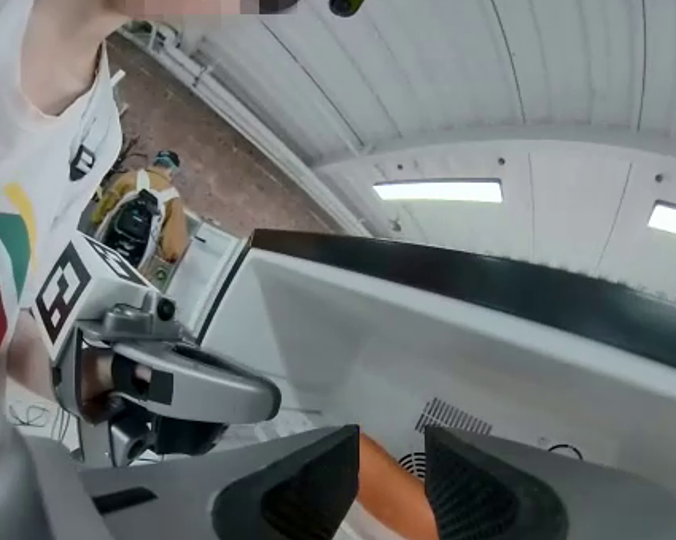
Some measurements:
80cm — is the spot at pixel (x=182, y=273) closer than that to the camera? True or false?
False.
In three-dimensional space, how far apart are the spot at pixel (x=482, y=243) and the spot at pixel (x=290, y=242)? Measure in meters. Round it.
About 3.11m.
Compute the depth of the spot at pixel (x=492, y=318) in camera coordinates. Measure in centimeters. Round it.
About 8cm.
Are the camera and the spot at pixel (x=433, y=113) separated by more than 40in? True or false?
True.
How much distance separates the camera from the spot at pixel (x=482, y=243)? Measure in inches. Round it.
About 106in.
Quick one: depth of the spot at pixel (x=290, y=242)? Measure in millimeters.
About 197mm.
